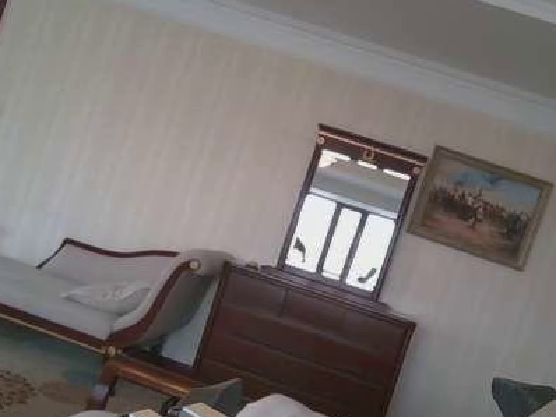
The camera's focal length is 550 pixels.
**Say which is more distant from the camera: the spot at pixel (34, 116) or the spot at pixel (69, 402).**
the spot at pixel (34, 116)

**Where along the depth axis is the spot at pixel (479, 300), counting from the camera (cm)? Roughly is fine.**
approx. 342 centimeters

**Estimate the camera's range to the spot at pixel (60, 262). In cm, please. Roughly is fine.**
approx. 374 centimeters

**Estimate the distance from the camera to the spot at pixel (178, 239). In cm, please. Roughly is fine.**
approx. 375 centimeters

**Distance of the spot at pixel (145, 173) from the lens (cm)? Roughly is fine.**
approx. 382 centimeters

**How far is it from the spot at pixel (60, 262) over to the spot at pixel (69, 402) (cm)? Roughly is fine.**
approx. 123 centimeters

